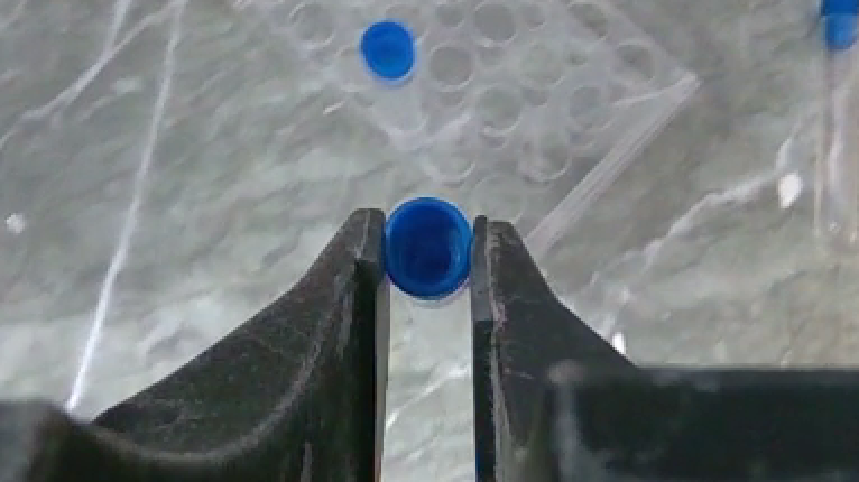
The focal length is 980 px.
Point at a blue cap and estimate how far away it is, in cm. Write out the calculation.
Position in the image: (427, 229)
Opposite edges: (428, 198), (428, 299)
Size in the image = 299 - 198 = 101 px
Real size ≈ 1.5 cm
Depth = focal length * real size / size in the image = 980 * 1.5 / 101 = 14.6 cm
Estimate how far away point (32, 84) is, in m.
0.313
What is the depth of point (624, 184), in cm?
30.9
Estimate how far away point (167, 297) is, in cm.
29.5
